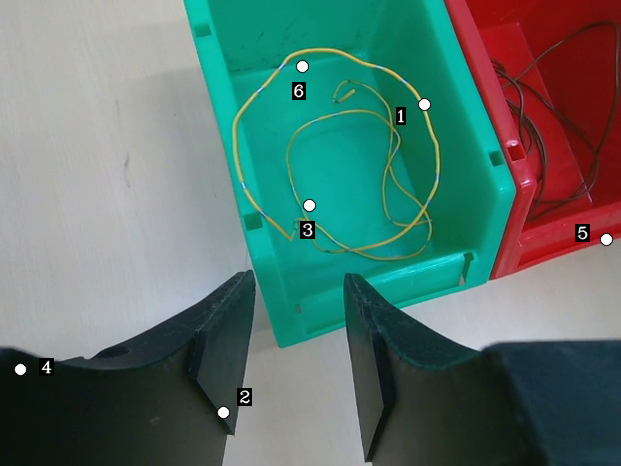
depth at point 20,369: 39 mm
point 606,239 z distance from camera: 220 mm
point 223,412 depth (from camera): 108 mm
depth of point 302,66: 253 mm
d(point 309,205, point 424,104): 88 mm
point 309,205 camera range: 237 mm
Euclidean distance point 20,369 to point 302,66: 251 mm
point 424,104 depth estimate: 208 mm
